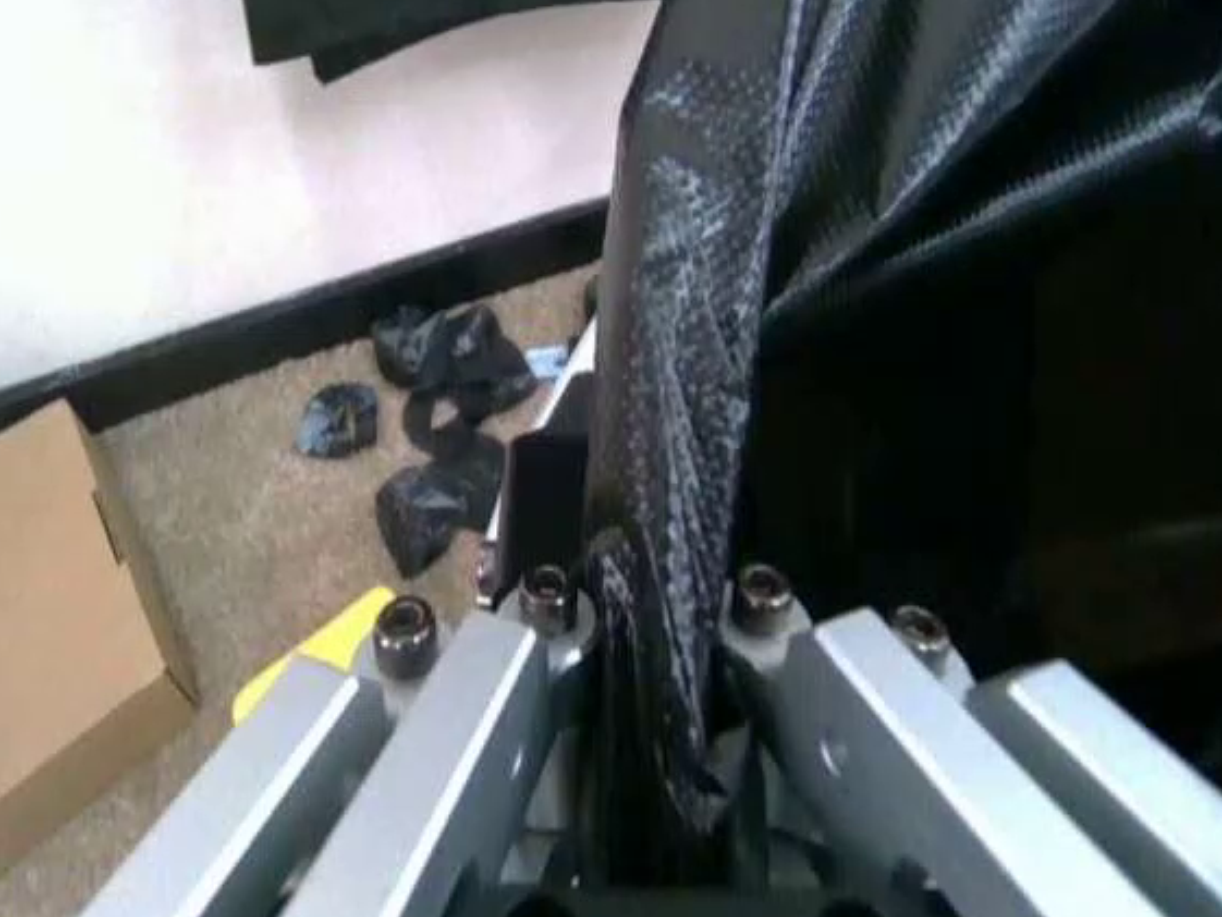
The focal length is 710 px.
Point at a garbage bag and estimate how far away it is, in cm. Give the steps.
Pixel: (343, 412)
Opposite edges: (303, 420), (375, 420)
Apparent size = 375 - 303 = 72 px
Actual size ≈ 5.6 cm
Depth = focal length · actual size / apparent size = 710 · 5.6 / 72 = 55.2 cm
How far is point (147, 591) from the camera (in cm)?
45.2
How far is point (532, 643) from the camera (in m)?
0.082
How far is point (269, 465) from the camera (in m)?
0.541
